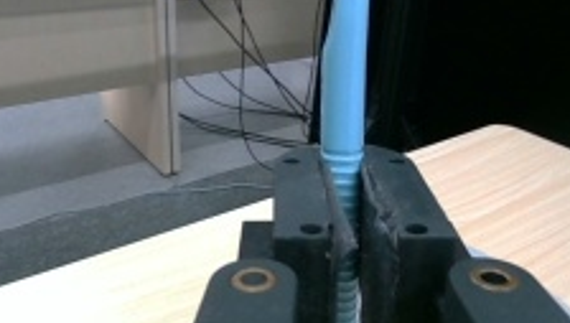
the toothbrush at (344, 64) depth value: 0.097 metres
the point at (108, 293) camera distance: 0.361 metres
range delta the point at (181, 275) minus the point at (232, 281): 0.313 metres
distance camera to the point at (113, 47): 1.409 metres
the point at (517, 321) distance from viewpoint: 0.062 metres
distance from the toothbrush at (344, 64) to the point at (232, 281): 0.045 metres
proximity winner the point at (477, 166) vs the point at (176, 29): the point at (477, 166)
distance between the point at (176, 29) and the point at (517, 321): 1.505 metres
